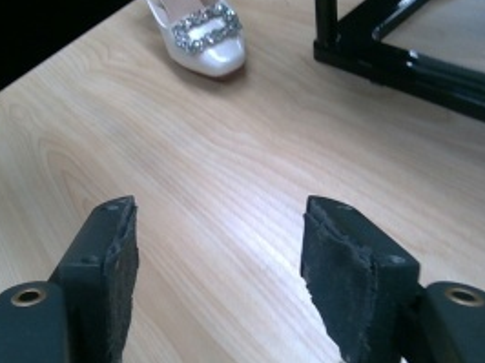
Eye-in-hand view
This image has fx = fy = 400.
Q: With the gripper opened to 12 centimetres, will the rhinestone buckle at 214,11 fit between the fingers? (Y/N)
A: Y
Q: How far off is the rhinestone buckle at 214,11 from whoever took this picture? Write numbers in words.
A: Thirty-five centimetres
